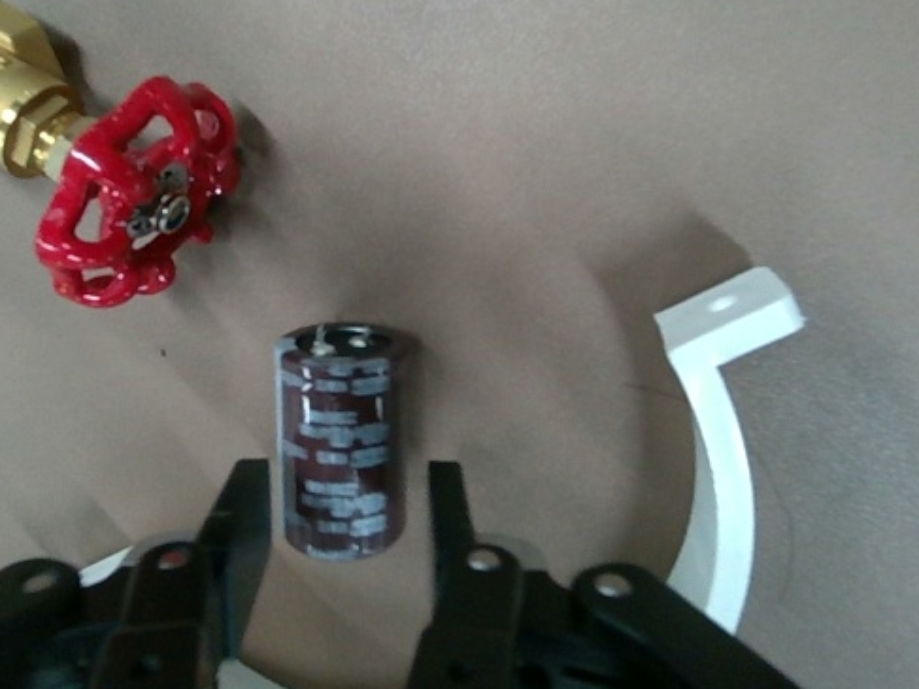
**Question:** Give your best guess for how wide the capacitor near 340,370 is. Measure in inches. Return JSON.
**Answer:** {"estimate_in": 1.0}

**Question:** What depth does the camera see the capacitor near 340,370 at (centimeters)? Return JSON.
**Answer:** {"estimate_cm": 15.4}

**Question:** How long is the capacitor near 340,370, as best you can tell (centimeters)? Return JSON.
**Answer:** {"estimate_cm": 5.2}

